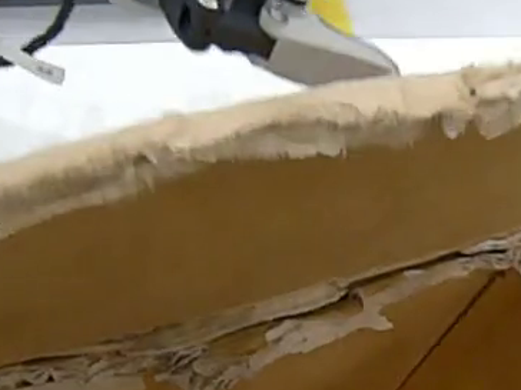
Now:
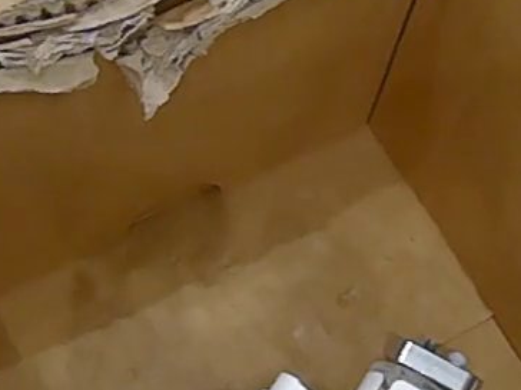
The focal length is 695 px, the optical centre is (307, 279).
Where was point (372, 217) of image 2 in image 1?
out of view
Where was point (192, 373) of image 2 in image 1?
out of view
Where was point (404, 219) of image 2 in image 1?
out of view
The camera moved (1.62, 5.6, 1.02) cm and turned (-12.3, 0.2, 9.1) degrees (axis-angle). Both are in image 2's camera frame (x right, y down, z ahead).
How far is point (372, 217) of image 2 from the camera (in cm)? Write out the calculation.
In image 1: out of view, so can't triangulate
Estimated depth ≈ 33.4 cm
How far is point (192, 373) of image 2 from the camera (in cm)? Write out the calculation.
In image 1: out of view, so can't triangulate
Estimated depth ≈ 30.8 cm
